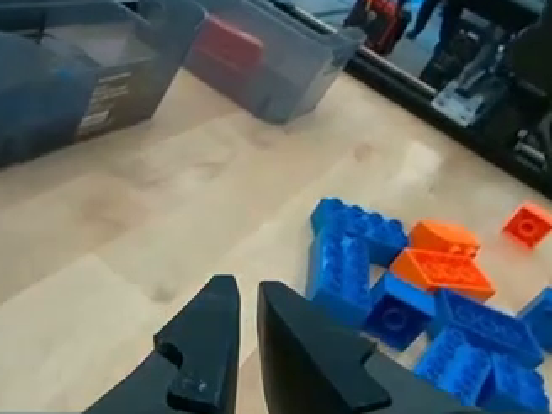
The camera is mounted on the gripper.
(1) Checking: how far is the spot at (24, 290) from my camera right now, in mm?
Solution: That's 230 mm.
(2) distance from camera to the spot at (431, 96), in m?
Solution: Roughly 0.763 m from the viewpoint.
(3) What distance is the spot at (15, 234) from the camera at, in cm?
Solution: I'd say 25.3 cm.
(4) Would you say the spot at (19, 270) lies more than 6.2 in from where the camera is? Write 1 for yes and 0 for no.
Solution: 1
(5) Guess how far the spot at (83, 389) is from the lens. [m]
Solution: 0.208 m from the camera.
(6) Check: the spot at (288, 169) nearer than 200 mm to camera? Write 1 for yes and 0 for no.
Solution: 0
